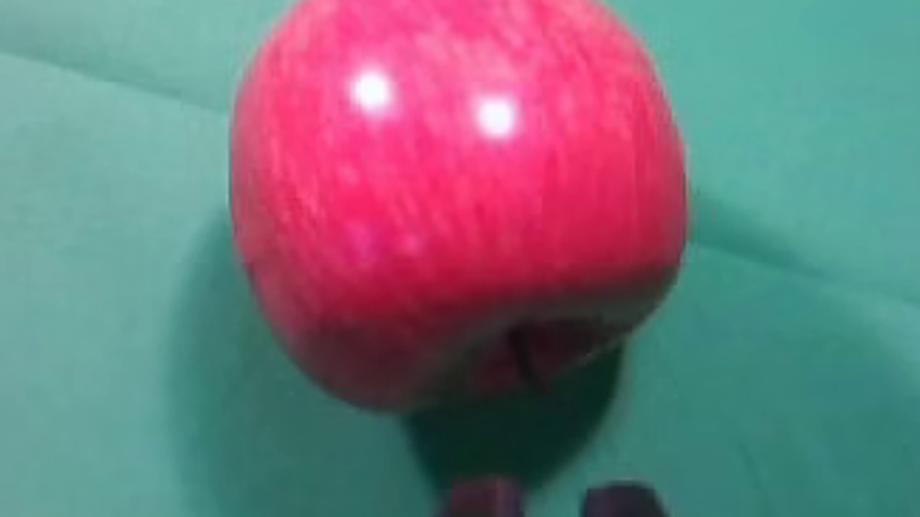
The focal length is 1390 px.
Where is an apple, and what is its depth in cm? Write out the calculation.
Location: (458, 159)
Opposite edges: (232, 213), (675, 124)
Span in the image = √((675 - 232)² + (213 - 124)²) = 452 px
True span ≈ 7.3 cm
Distance = focal length × true span / span in the image = 1390 × 7.3 / 452 = 22.4 cm
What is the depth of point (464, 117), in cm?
20.7
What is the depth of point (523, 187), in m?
0.206
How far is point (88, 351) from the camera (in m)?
0.278
